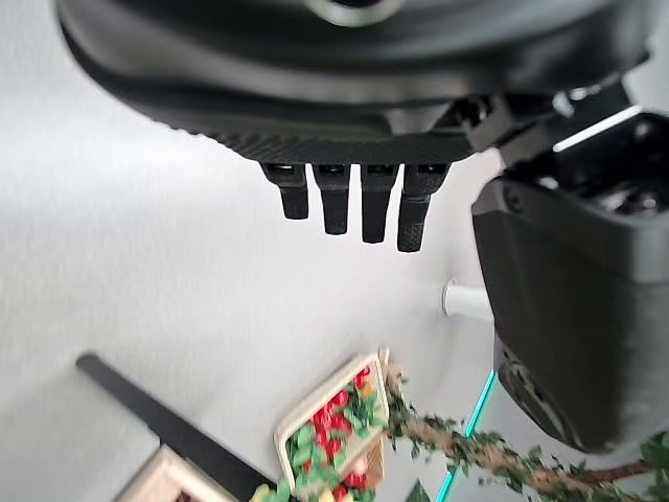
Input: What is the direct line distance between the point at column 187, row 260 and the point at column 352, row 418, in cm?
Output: 71.9
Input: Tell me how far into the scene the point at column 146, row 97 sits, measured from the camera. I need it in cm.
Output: 5.5
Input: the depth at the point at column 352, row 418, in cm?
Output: 101.6
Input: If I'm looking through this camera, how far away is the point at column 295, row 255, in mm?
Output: 844
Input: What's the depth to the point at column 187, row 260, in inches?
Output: 24.3
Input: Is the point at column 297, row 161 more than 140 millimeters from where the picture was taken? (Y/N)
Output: N
